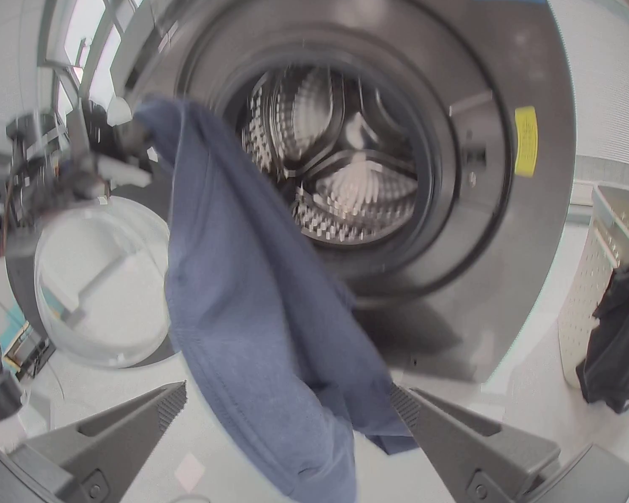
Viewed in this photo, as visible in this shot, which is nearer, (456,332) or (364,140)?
(456,332)

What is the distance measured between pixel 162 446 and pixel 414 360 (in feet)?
2.45

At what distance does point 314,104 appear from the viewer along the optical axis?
46.6 cm

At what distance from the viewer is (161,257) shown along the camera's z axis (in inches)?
12.69

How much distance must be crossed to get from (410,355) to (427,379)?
10.7cm

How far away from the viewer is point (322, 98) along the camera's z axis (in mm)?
448

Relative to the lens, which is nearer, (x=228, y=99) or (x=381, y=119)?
(x=228, y=99)

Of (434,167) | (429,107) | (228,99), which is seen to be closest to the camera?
(429,107)

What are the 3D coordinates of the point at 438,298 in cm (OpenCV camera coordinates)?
(17.3, 6.1, 28.0)

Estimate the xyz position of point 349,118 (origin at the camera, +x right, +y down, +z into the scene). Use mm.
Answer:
(82, -291, 445)

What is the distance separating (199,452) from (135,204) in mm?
628

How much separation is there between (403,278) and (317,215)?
1.245ft

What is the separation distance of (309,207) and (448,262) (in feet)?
1.47

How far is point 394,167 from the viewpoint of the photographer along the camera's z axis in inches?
19.13

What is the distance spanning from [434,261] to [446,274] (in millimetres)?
24

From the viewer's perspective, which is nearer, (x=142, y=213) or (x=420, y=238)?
(x=420, y=238)

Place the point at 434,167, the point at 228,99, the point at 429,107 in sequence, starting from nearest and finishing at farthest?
the point at 429,107 < the point at 434,167 < the point at 228,99

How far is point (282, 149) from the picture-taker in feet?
1.92

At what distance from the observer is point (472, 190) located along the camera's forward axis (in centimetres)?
18.9

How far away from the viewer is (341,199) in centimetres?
60.3

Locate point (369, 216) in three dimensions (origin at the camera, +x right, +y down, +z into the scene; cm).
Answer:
(14.7, -9.5, 58.5)

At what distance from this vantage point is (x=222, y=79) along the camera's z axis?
218 millimetres

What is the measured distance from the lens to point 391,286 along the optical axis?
0.32m
